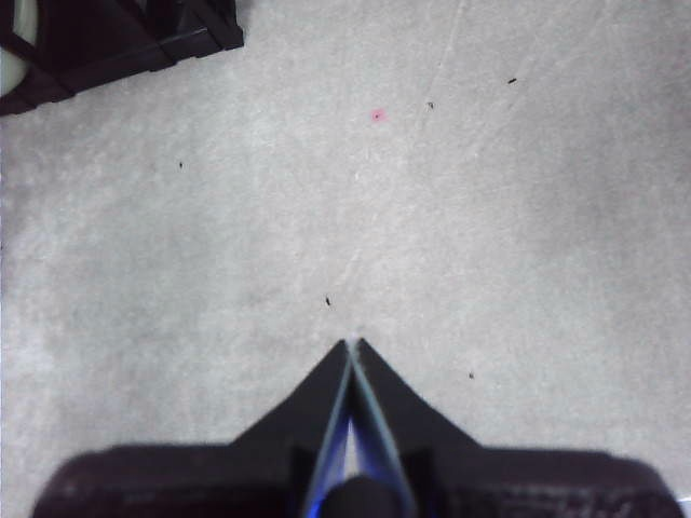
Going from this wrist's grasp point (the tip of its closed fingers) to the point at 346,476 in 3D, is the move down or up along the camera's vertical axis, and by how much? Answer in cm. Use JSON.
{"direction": "down", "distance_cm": 10.4}

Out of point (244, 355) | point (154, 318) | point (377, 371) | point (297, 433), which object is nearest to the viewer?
point (297, 433)

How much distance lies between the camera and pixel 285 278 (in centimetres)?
33.7

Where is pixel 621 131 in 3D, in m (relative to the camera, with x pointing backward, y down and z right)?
(-0.286, -0.074, 0.156)

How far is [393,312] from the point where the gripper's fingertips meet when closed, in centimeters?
17.8

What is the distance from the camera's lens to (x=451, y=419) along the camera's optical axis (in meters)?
0.288

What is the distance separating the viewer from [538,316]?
283 mm

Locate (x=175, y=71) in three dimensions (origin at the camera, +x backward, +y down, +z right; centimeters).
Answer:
(-39.7, -15.1, -14.5)

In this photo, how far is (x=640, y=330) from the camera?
0.266 m

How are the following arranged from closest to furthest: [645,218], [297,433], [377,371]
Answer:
[297,433], [377,371], [645,218]

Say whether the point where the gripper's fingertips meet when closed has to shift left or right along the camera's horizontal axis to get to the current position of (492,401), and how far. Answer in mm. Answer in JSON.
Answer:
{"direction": "right", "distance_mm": 81}

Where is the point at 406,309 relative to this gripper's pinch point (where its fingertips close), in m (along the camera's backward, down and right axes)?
(-0.174, 0.007, 0.033)

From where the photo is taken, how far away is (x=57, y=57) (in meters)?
0.407

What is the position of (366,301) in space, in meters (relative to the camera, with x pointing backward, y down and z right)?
(-0.317, 0.029, 0.008)

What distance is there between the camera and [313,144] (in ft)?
1.140

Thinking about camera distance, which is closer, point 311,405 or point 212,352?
point 311,405

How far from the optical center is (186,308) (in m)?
0.356

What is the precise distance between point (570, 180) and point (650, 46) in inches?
3.65

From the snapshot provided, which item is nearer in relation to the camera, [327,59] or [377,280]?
[377,280]

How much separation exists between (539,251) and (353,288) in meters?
0.117

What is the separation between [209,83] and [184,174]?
75mm

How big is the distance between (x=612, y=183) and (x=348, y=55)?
19.7cm

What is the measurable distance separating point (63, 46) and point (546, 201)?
1.333ft

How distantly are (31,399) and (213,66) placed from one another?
29.9cm

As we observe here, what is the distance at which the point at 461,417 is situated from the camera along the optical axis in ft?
0.941

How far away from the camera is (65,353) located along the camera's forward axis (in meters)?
0.381

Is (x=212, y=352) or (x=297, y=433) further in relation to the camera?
(x=212, y=352)
